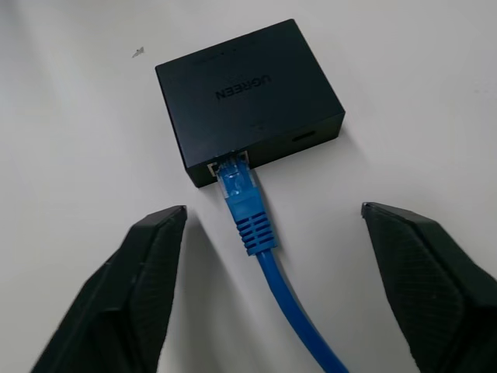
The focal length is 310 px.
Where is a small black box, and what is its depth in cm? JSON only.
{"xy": [254, 93], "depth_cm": 10.1}
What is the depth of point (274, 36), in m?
0.107
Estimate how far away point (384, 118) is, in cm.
11.3
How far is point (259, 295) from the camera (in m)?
0.096
